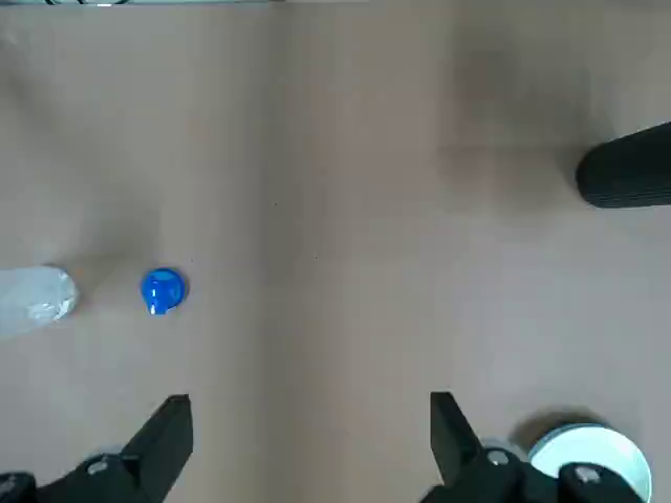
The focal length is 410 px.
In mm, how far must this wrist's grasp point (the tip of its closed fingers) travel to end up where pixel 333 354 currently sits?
486

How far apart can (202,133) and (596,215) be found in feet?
2.00

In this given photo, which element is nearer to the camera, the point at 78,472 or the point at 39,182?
the point at 78,472

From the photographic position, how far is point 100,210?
62.1cm

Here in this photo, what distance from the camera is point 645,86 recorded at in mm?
602

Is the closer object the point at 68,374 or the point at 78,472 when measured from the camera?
the point at 78,472

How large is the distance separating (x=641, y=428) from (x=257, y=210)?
68.7 centimetres

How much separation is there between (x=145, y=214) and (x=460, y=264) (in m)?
0.49

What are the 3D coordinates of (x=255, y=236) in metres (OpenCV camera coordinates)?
(-0.125, -0.026, 0.621)

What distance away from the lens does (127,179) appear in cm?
61.8

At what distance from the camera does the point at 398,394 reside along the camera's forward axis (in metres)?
0.63

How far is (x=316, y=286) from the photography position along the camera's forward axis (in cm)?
62.5

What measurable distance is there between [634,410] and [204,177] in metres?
0.76

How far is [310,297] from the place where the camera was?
2.053ft

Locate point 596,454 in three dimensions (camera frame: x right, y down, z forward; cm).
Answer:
(39.9, 31.0, 62.0)

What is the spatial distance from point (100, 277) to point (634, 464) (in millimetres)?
867

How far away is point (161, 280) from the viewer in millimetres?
605

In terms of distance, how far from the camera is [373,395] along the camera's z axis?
63.3 cm

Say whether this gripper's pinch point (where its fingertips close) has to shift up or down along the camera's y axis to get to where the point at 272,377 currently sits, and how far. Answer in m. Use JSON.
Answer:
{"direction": "down", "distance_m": 0.140}

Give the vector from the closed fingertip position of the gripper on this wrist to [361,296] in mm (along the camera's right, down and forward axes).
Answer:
(46, 11, 469)

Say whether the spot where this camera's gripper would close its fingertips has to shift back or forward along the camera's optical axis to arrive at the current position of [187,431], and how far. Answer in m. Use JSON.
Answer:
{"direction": "back", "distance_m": 0.019}

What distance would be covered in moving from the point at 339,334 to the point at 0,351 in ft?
1.75

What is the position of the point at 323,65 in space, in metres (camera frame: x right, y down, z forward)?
(-0.020, -0.282, 0.606)

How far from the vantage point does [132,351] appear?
0.63 metres
